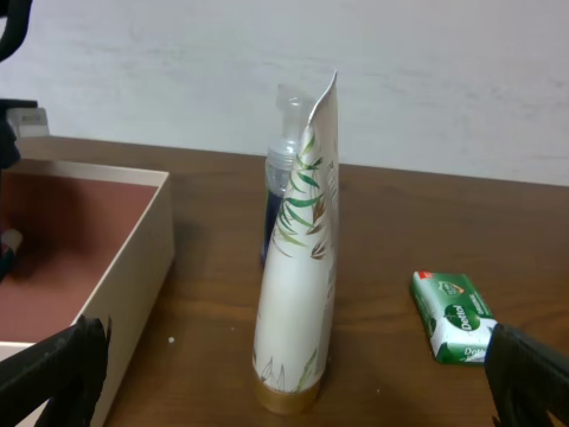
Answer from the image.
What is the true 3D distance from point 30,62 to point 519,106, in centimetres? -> I'd say 71.6 cm.
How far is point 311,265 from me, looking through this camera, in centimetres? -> Somewhere near 20.3 cm.
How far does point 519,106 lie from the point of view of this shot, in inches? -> Roughly 22.2 in.
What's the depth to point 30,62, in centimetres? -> About 54.9 cm from the camera.
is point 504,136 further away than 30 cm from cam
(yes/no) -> yes
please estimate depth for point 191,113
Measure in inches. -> It's about 23.0 in away.
